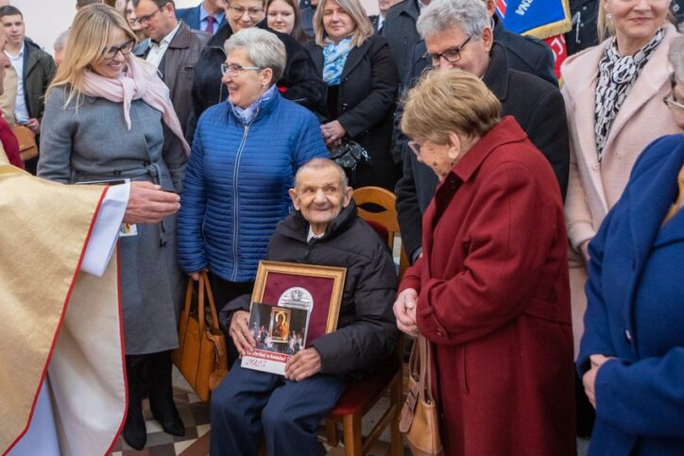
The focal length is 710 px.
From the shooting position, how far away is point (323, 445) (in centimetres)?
322

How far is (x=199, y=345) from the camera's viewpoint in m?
3.15

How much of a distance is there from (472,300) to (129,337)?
69.9 inches

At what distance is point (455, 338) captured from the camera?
2.07 metres

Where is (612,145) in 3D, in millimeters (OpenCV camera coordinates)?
(872, -267, 2352)

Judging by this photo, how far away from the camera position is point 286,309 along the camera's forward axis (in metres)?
2.66

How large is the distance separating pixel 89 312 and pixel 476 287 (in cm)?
121

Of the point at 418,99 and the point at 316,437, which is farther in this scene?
the point at 316,437

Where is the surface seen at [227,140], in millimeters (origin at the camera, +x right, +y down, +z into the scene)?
(-500, -382, 3055)

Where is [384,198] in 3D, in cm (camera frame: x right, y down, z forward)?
(18, -13, 308)

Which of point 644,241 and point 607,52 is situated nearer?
point 644,241

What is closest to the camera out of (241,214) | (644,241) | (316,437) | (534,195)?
(644,241)

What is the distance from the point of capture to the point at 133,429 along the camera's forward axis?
10.8 ft

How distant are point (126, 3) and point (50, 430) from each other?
4835 mm

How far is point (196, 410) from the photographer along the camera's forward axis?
3.64 metres

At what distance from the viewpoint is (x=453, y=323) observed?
203cm

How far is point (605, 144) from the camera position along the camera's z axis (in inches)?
93.9

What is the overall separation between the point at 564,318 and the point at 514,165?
19.3 inches

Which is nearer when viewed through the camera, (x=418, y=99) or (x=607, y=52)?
(x=418, y=99)

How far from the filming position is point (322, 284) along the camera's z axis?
104 inches

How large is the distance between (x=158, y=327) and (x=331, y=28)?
6.02ft

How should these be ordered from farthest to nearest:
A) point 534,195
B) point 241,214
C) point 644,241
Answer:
point 241,214, point 534,195, point 644,241

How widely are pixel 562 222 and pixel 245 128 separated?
149cm
